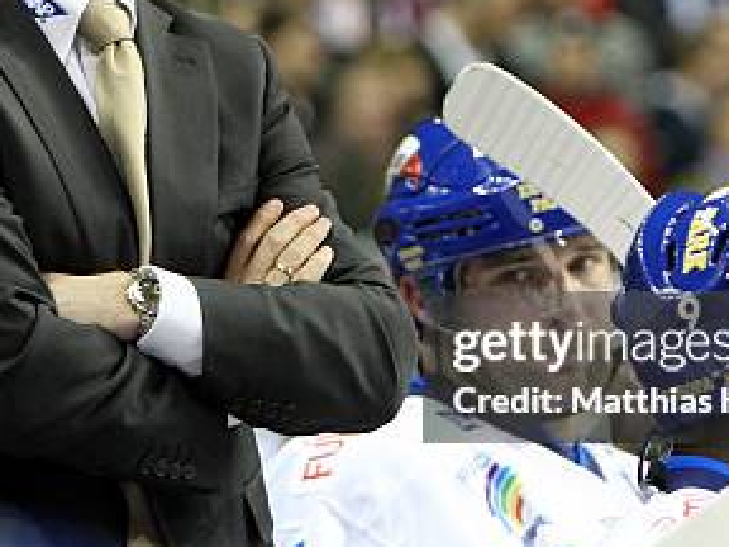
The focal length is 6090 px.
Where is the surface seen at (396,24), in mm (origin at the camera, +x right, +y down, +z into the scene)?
(149, -1175, 28693)

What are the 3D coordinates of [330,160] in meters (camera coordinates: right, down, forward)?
(-0.11, -0.35, 18.75)

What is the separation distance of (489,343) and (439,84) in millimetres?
16969

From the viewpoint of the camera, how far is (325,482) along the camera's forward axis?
372 inches

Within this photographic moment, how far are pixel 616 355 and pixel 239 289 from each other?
0.54 meters

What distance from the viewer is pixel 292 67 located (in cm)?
2558

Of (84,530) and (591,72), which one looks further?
(591,72)

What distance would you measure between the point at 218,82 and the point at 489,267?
1908 mm

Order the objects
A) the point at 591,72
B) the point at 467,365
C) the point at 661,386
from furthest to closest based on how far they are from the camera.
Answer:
the point at 591,72 > the point at 467,365 > the point at 661,386

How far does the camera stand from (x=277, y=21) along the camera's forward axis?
26.8m

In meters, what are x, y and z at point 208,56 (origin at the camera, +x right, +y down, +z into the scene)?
(-0.20, -0.28, 7.91)

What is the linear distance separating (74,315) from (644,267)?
28.4 inches

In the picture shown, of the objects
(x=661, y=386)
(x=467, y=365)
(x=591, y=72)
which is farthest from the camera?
(x=591, y=72)

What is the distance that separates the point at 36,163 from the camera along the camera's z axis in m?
7.40

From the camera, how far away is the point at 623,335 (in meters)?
7.57

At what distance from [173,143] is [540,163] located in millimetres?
1799

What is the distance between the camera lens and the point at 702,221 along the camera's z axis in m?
7.41

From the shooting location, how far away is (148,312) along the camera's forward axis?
7.32m

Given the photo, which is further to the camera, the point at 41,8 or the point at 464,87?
the point at 464,87

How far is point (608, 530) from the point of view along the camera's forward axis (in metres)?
7.77

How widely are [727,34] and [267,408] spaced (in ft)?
69.1

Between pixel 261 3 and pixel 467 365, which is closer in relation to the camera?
pixel 467 365

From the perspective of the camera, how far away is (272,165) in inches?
315
